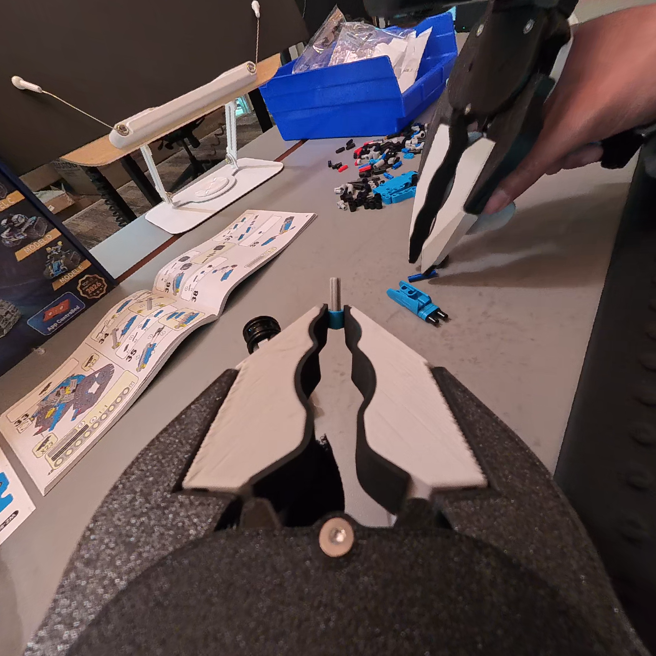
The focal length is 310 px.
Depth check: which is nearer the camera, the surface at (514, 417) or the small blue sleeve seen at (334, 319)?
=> the small blue sleeve seen at (334, 319)
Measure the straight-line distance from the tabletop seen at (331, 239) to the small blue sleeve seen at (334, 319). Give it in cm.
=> 23.4 cm
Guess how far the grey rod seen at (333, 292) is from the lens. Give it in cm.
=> 14.0 cm
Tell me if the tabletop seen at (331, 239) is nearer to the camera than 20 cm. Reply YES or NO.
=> NO
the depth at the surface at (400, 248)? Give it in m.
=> 0.307 m
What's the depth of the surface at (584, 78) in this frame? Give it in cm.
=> 17.0 cm
